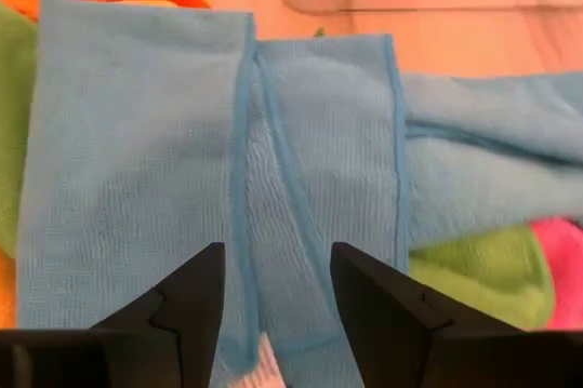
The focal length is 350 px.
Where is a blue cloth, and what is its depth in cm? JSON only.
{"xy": [189, 155], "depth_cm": 14.3}
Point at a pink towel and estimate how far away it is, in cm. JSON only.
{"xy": [569, 242], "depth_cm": 14.2}
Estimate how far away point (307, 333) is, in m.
0.12
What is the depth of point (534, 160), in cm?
16.3
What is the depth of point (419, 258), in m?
0.14
